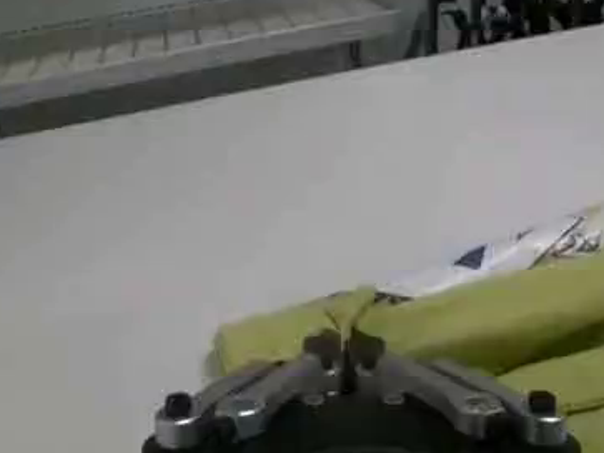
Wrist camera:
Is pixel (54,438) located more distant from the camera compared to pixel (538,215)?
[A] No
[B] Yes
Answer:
[A] No
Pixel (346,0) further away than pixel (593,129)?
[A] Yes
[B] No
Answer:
[A] Yes
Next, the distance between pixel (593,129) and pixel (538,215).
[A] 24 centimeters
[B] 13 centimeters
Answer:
[B] 13 centimeters
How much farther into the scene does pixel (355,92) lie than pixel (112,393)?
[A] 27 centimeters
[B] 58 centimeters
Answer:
[A] 27 centimeters
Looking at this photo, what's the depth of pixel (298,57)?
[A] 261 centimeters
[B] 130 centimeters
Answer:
[B] 130 centimeters
